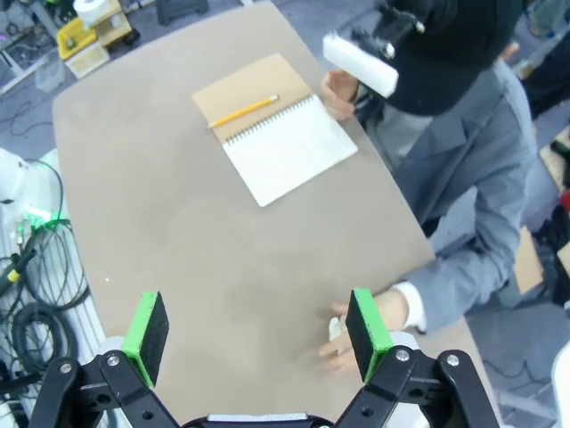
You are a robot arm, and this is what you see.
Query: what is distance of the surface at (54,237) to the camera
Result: 0.672 m
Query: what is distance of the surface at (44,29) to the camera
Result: 1.711 m
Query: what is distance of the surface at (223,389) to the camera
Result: 0.483 m
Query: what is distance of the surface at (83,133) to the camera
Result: 0.584 m
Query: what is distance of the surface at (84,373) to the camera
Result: 0.083 m
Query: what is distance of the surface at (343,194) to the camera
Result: 0.559 m
